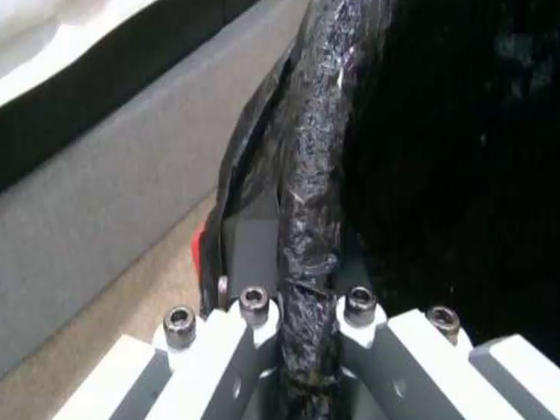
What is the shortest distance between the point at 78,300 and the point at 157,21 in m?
0.285

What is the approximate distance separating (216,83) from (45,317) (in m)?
0.335

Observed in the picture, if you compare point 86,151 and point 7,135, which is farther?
point 86,151

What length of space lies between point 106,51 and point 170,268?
0.782 ft

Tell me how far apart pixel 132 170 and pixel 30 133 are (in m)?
0.136

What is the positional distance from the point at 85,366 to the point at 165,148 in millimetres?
231

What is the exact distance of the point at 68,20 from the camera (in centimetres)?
29.6

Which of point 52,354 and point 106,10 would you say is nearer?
point 106,10

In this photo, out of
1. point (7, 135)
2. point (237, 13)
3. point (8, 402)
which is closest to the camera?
point (7, 135)

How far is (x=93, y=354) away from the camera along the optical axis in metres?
0.439

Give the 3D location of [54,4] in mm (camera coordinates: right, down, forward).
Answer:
(-175, -120, 275)

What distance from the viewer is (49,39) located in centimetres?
28.4

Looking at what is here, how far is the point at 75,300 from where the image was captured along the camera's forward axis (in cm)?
46.0

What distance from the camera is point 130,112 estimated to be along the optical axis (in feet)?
1.449

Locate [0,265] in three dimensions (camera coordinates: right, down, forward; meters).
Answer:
(-0.293, 0.044, 0.368)

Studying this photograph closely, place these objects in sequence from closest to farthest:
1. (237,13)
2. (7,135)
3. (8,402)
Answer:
1. (7,135)
2. (8,402)
3. (237,13)

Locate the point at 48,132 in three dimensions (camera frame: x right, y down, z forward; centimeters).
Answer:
(-23.6, -5.9, 36.0)

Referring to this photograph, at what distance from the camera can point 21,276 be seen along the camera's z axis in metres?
0.390

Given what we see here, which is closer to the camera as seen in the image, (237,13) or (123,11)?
(123,11)

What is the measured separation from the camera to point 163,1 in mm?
446

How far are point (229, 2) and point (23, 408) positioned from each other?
49.5 centimetres

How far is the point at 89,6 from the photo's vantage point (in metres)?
0.314

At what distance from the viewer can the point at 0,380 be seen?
41.4 centimetres
